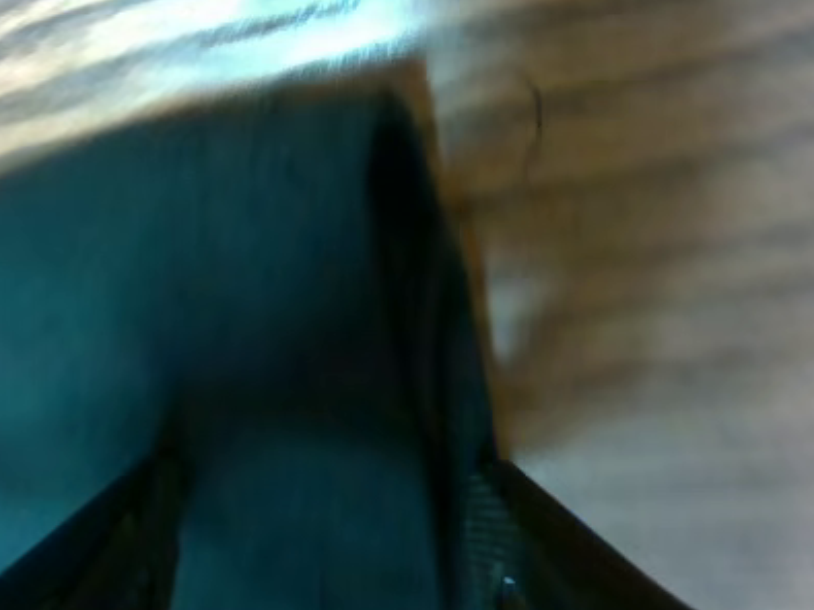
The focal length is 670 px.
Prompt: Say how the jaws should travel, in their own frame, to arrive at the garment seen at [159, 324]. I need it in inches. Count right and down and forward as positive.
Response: [-1, -1, 0]

